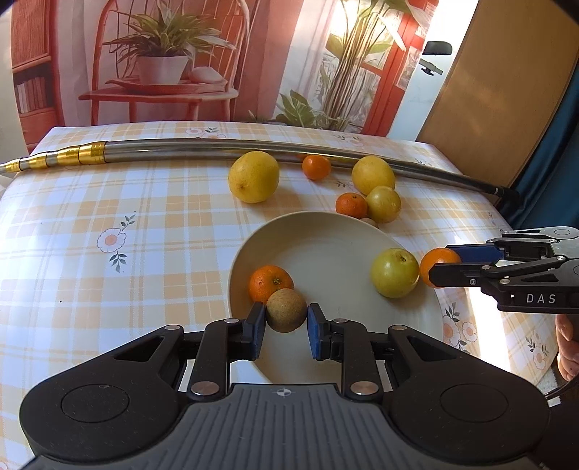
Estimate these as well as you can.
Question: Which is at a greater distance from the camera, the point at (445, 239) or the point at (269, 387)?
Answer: The point at (445, 239)

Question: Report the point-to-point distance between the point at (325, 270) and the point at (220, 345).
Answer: 18.1cm

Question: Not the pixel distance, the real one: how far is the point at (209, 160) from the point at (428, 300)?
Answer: 31.0cm

